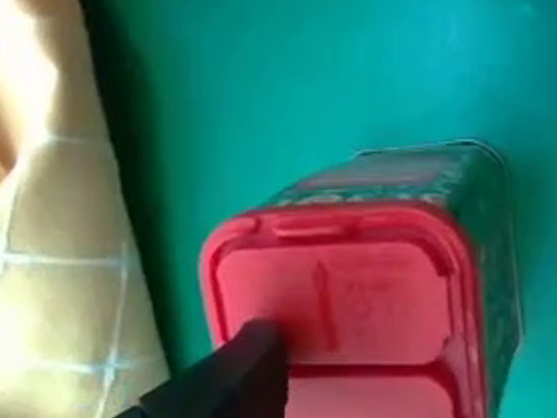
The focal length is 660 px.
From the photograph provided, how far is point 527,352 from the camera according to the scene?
6.95 inches

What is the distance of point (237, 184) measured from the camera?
199 mm

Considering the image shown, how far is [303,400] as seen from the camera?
10.9 cm

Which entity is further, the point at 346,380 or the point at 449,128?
the point at 449,128

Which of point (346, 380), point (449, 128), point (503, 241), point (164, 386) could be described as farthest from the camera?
point (449, 128)

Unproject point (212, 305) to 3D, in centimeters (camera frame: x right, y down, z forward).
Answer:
(-1.1, 1.6, 11.3)

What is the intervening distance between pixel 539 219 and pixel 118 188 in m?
0.117

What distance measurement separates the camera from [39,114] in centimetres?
17.2

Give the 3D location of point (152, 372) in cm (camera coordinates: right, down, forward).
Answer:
(-3.8, 5.1, 20.9)

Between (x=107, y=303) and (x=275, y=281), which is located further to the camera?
(x=107, y=303)

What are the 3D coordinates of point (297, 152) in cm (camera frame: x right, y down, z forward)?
(0.6, -1.6, 18.9)

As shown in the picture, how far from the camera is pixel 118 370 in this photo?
197mm

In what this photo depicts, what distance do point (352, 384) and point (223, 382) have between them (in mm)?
31

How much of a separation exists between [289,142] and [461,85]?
0.167 ft

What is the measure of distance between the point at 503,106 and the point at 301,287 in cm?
8.9

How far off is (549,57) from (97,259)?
13.1cm

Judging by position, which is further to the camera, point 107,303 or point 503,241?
point 107,303

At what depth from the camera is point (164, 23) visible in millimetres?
194

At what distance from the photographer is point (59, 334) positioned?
18.7 cm

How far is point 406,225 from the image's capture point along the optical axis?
98mm

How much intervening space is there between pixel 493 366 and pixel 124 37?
142mm

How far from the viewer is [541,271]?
170 millimetres

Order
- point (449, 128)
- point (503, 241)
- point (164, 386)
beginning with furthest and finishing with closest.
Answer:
point (449, 128) > point (503, 241) > point (164, 386)
